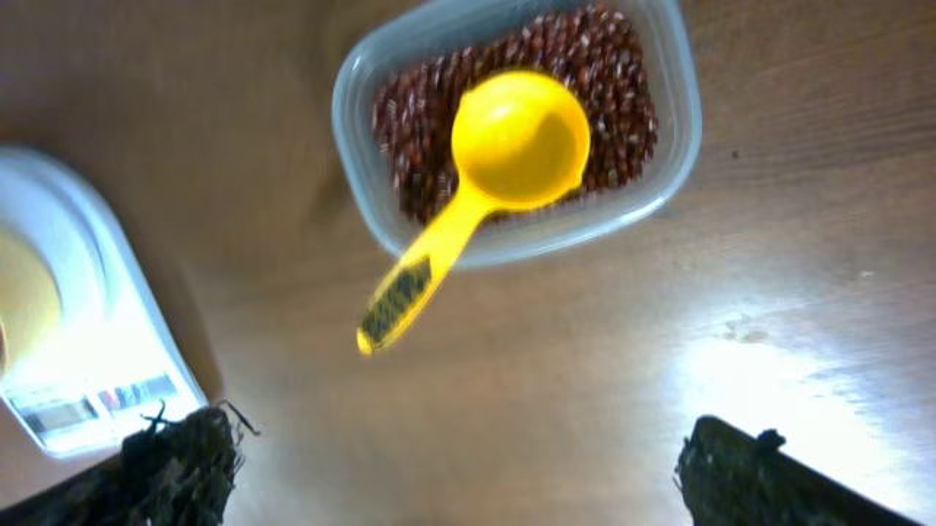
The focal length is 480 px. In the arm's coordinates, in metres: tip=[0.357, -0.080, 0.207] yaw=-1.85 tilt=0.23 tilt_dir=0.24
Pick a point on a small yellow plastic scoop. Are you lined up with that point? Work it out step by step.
Small yellow plastic scoop: pixel (521, 138)
Going straight down, the gripper lands at: (505, 243)
Gap right in the image ≈ 0.009 m
Gap up in the image ≈ 0.064 m
Image right, in the arm's axes = (cos(yaw), sin(yaw)) = (cos(-1.85), sin(-1.85)) = (-0.276, -0.961)
Image up, in the arm's axes = (-sin(yaw), cos(yaw)) = (0.961, -0.276)
Move = gap right × image right + gap up × image up = 0.009 × (-0.276, -0.961) + 0.064 × (0.961, -0.276) = (0.059, -0.026) m
Goal = tip + move = (0.357, -0.080) + (0.059, -0.026) = (0.416, -0.106) m
Distance to move = √(0.059² + (-0.026)²) = 0.064 m
Lined up (within 0.02 m)? 0.064 ≥ 0.02, so no
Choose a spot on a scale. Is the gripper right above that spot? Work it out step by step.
Scale: pixel (92, 366)
Going straight down, the gripper lands at: (505, 243)
Gap right in the image ≈ -0.294 m
Gap up in the image ≈ -0.095 m
Image right, in the arm's axes = (cos(yaw), sin(yaw)) = (cos(-1.85), sin(-1.85)) = (-0.276, -0.961)
Image up, in the arm's axes = (-sin(yaw), cos(yaw)) = (0.961, -0.276)
Move = gap right × image right + gap up × image up = -0.294 × (-0.276, -0.961) + (-0.095) × (0.961, -0.276) = (-0.010, 0.309) m
Goal = tip + move = (0.357, -0.080) + (-0.010, 0.309) = (0.347, 0.229) m
Distance to move = √((-0.010)² + 0.309²) = 0.309 m
Lined up (within 0.02 m)? 0.309 ≥ 0.02, so no
